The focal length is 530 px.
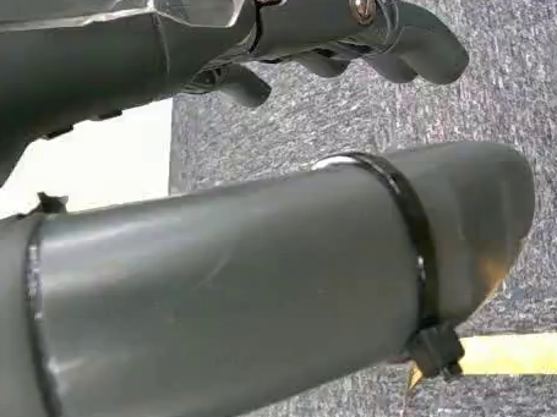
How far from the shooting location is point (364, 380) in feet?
2.52

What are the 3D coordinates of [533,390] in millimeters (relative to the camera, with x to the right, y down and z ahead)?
(290, 208, 580)

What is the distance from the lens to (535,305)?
59.3cm

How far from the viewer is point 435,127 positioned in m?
0.74

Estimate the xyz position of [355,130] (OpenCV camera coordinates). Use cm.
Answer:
(12.6, -12.7, 85.1)

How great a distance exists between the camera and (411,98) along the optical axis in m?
0.78

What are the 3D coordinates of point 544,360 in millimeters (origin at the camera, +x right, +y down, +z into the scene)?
(301, 172, 575)

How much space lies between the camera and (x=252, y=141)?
1049 mm

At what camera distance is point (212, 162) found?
44.98 inches

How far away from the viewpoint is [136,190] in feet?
4.12

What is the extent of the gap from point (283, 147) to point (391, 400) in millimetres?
475

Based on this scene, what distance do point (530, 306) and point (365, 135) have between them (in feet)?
1.20

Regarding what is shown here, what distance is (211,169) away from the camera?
1143 mm

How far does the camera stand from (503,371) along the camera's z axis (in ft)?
2.00
